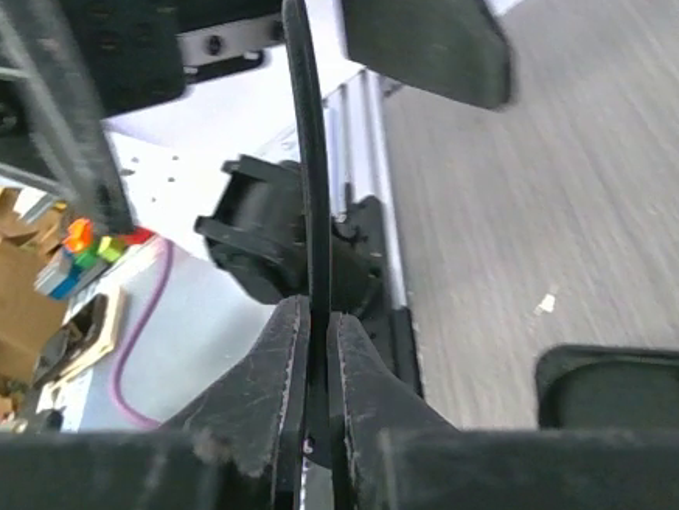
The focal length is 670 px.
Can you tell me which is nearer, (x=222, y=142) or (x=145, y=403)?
(x=145, y=403)

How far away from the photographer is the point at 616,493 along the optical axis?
0.033m

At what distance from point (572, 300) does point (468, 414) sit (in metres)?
0.095

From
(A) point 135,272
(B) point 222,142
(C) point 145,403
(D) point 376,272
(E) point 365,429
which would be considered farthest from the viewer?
(A) point 135,272

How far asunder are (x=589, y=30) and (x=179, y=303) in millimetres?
506

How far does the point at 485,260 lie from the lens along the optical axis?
0.479 m

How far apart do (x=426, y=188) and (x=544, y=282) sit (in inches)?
6.45

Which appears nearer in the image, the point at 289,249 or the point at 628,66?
the point at 289,249

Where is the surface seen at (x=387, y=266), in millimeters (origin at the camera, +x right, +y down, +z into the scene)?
(39, 9, 541)

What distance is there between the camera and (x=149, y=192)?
0.460m

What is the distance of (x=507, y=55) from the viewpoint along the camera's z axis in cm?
13.5

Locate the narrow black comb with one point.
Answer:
(314, 167)

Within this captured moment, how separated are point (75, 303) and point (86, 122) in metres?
0.953

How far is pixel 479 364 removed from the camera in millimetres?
437

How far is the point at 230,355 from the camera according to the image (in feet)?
2.104

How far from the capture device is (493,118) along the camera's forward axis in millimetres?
553

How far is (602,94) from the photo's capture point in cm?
48.3

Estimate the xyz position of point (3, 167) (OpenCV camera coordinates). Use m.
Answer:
(-0.078, -0.020, 0.155)
